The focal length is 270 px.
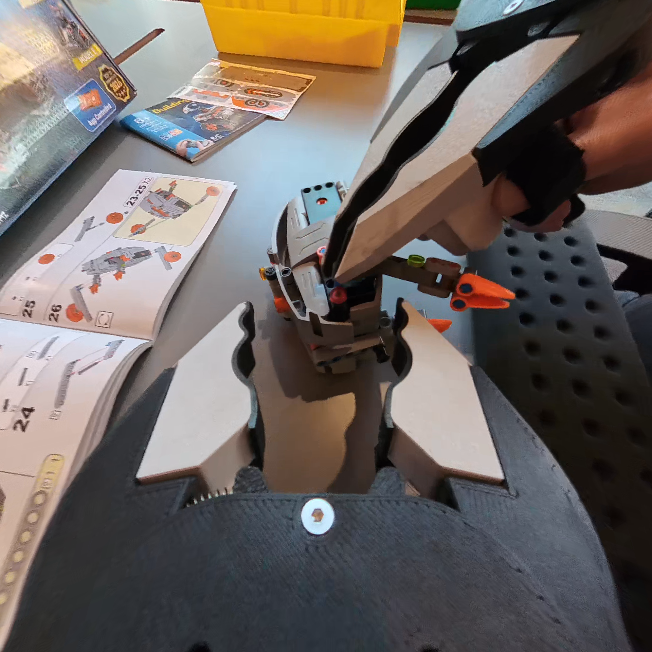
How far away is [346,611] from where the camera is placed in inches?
1.57

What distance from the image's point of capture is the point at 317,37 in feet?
1.312

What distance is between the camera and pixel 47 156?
0.784 ft

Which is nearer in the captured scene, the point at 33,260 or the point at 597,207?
the point at 33,260

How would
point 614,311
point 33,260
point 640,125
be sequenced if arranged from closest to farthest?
1. point 640,125
2. point 614,311
3. point 33,260

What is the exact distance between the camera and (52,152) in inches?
9.57

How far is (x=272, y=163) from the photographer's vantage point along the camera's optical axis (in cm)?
30.0

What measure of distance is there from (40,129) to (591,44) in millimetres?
369

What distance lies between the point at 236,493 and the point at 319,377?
12.8cm

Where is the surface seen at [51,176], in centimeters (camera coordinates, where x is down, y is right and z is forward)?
(-13.2, -24.2, 24.2)

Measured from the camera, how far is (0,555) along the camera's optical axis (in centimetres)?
13.1

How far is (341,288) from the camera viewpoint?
0.132 m

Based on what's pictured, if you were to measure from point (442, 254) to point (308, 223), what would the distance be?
13.2 centimetres

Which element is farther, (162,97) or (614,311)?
(162,97)

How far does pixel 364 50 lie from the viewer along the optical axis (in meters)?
0.404

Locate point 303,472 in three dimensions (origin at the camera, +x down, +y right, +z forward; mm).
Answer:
(84, -13, 157)

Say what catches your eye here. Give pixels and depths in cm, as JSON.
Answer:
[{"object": "open instruction booklet", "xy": [106, 264], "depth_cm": 21.6}, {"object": "small blue booklet", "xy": [190, 127], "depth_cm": 32.5}, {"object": "dark printed box", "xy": [53, 88], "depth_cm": 24.6}, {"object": "sticker sheet", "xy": [247, 88], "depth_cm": 37.9}, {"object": "red pin", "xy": [338, 294], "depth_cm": 13.1}, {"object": "black perforated chair", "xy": [564, 352], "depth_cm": 17.8}]

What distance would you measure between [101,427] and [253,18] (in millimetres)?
555
